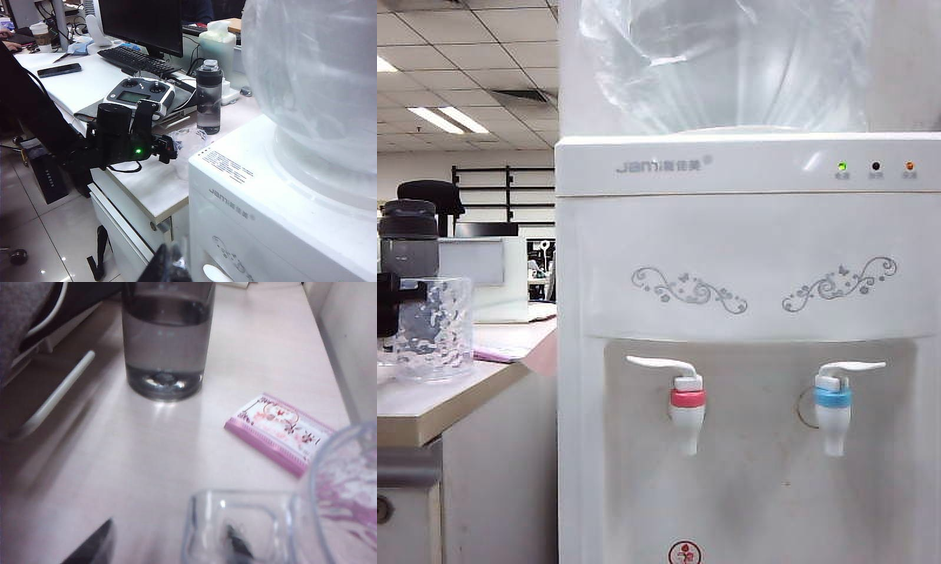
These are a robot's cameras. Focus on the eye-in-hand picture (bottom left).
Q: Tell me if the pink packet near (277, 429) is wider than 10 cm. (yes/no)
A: no
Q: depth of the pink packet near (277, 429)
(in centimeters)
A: The depth of the pink packet near (277, 429) is 21.0 cm.
